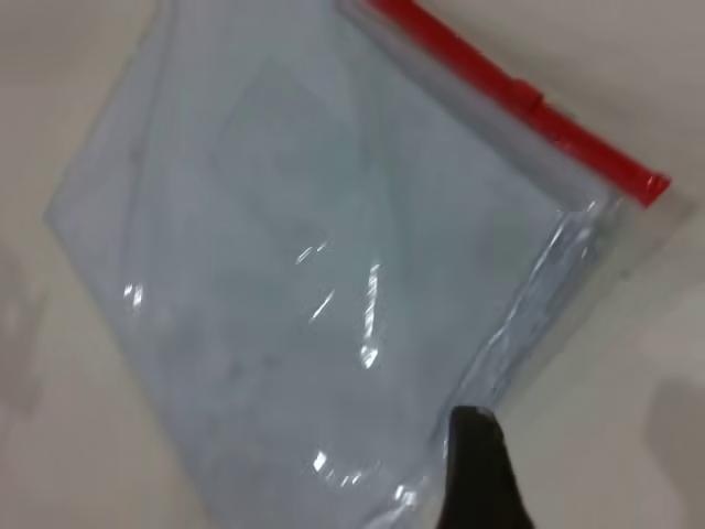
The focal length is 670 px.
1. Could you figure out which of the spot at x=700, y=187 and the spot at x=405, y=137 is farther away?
It would be the spot at x=405, y=137.
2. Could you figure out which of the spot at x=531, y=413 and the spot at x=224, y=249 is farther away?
It would be the spot at x=224, y=249.
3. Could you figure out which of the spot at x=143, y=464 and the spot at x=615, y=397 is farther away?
It would be the spot at x=143, y=464.
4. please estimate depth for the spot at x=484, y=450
Depth: 10.4 cm.
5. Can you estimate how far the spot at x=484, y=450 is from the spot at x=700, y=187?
Somewhere around 14.8 cm.
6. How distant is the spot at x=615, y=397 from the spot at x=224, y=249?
About 19.2 cm apart.
